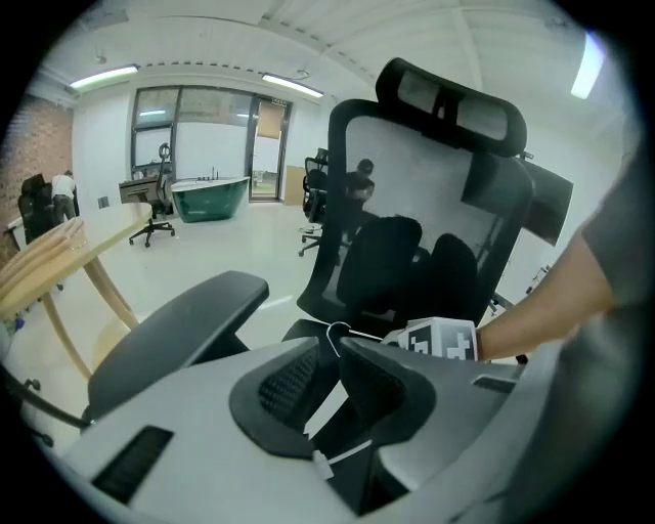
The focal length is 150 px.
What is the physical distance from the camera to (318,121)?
4.73m

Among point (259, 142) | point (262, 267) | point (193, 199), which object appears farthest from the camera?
point (259, 142)

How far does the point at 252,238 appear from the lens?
8.406ft

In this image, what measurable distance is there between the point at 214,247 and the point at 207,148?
4020mm

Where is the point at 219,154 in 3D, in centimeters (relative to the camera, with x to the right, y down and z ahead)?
(-356.4, -329.7, 380.7)

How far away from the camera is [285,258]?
7.279 ft

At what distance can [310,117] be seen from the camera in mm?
4534

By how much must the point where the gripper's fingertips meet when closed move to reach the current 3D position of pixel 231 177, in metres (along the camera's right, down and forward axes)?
(-3.352, -2.734, 4.291)

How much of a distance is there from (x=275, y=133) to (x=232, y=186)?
340.6 cm

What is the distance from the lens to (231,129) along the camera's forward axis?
364.8cm

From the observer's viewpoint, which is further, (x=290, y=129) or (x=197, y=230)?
(x=290, y=129)

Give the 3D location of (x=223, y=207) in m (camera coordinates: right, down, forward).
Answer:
(-2.323, -1.075, 2.898)

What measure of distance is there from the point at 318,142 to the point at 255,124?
2382 mm

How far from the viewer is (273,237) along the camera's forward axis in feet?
8.99

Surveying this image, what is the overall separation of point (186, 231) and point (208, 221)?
63.3cm

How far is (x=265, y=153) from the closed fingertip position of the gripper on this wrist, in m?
6.36

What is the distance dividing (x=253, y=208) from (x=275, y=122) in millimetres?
3317

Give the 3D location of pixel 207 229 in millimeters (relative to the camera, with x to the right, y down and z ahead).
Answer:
(-2461, -539, 2599)

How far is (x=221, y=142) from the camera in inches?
144.54

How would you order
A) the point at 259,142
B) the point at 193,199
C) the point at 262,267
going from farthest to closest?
the point at 259,142 → the point at 193,199 → the point at 262,267

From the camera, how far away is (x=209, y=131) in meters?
3.25

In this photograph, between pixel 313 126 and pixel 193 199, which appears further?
pixel 313 126

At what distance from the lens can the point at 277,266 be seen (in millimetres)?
2010

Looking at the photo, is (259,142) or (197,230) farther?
(259,142)

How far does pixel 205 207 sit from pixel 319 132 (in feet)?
15.97
